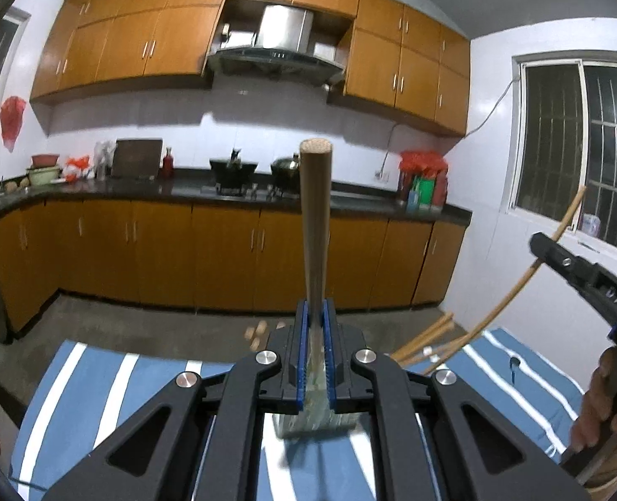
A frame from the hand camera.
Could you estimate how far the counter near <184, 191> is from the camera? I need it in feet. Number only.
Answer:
4.3
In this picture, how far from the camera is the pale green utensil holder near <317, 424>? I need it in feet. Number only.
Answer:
1.0
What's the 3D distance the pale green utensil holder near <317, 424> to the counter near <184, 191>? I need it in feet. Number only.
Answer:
4.5
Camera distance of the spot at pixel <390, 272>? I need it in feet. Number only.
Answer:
5.7
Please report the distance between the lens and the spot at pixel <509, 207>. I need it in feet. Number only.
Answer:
4.7
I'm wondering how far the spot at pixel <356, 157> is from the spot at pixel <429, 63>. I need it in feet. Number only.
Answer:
3.3
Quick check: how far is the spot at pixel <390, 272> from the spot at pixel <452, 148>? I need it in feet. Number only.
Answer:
4.2
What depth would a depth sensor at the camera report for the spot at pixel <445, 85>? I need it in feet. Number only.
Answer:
5.0
